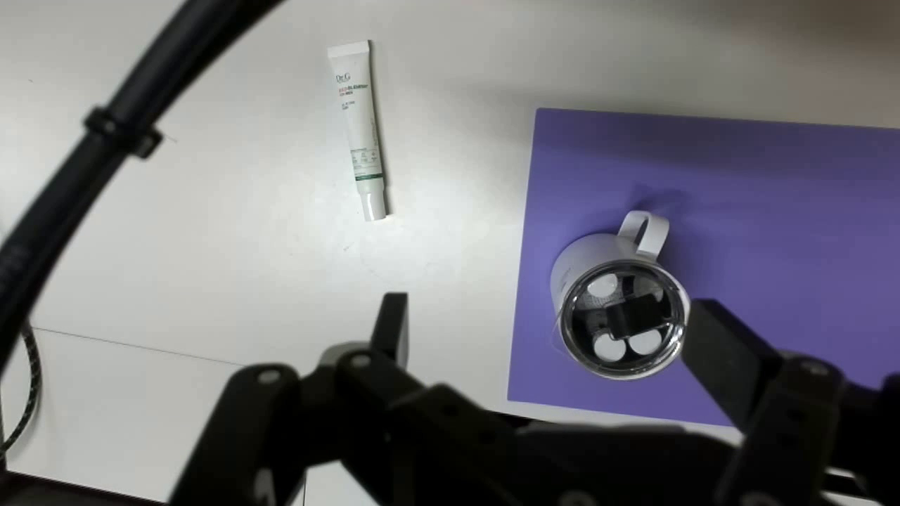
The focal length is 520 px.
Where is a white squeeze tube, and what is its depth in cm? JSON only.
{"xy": [359, 131], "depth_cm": 41.8}
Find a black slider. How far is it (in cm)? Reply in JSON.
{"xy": [635, 317], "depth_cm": 34.3}
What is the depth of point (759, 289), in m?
0.426
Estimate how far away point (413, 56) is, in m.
0.414
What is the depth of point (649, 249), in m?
0.347
